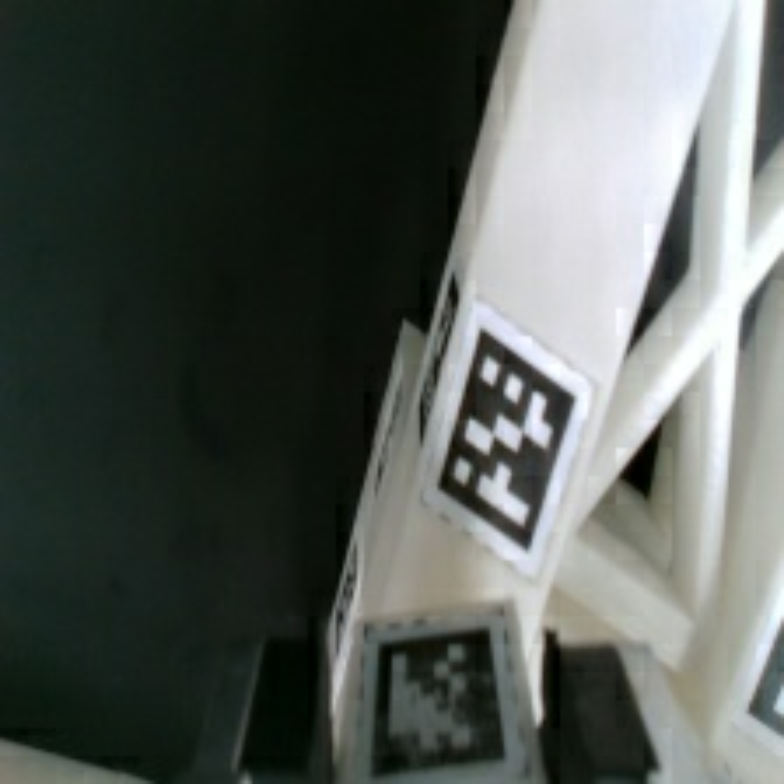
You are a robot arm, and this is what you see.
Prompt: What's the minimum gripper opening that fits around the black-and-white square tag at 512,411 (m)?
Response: 0.03 m

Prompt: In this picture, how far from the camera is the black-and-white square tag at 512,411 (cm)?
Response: 11 cm

